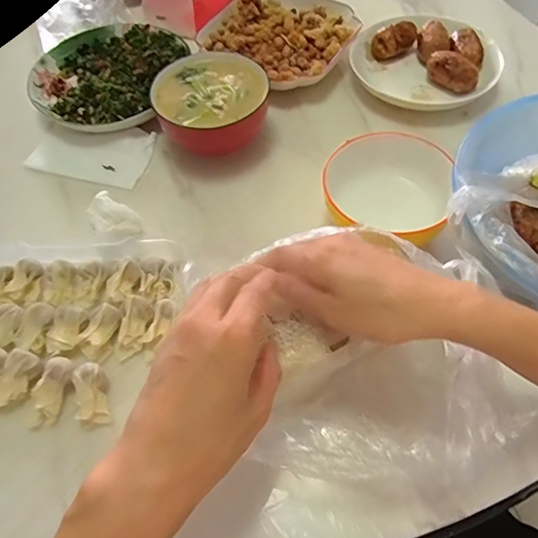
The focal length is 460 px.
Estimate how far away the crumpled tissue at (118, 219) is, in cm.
47.2
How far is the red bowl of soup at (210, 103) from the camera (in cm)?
53.2
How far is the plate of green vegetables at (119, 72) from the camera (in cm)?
59.4
